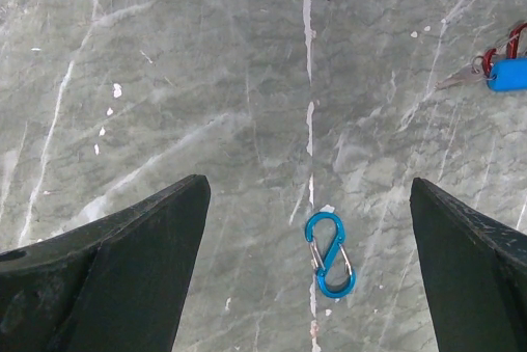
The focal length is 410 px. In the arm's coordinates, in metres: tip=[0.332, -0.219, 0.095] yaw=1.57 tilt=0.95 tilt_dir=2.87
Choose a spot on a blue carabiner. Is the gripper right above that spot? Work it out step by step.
Blue carabiner: at (324, 264)
Going straight down, the gripper lands at: (277, 176)
Error right in the picture ≈ 0.027 m
Error up in the picture ≈ -0.051 m
Picture right, in the arm's axes = (cos(yaw), sin(yaw)) = (cos(1.57), sin(1.57)) = (0.001, 1.000)
Picture up, in the arm's axes = (-sin(yaw), cos(yaw)) = (-1.000, 0.001)
Move = error right * picture right + error up * picture up = 0.027 * (0.001, 1.000) + (-0.051) * (-1.000, 0.001) = (0.051, 0.027) m
New position = tip + move = (0.332, -0.219) + (0.051, 0.027) = (0.383, -0.192) m
Distance to move = sqrt(0.051^2 + 0.027^2) = 0.058 m
Lined up (within 0.02 m)? 0.058 >= 0.02, so no
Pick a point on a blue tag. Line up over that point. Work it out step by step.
Blue tag: at (525, 73)
Going straight down, the gripper lands at: (277, 176)
Error right in the picture ≈ 0.166 m
Error up in the picture ≈ 0.065 m
Picture right, in the arm's axes = (cos(yaw), sin(yaw)) = (cos(1.57), sin(1.57)) = (0.001, 1.000)
Picture up, in the arm's axes = (-sin(yaw), cos(yaw)) = (-1.000, 0.001)
Move = error right * picture right + error up * picture up = 0.166 * (0.001, 1.000) + 0.065 * (-1.000, 0.001) = (-0.065, 0.166) m
New position = tip + move = (0.332, -0.219) + (-0.065, 0.166) = (0.267, -0.053) m
Distance to move = sqrt((-0.065)^2 + 0.166^2) = 0.178 m
Lined up to begin with (within 0.02 m)? 0.178 >= 0.02, so no
